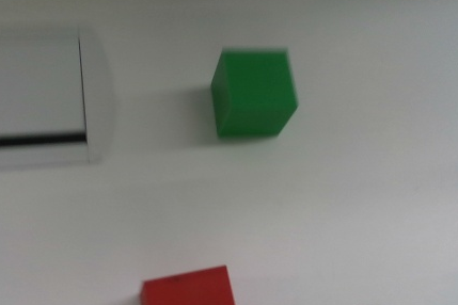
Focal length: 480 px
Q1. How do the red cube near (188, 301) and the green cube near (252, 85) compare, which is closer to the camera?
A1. The red cube.

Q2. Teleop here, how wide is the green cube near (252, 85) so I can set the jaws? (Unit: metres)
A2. 0.065m.

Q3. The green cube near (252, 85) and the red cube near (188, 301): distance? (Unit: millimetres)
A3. 164mm.

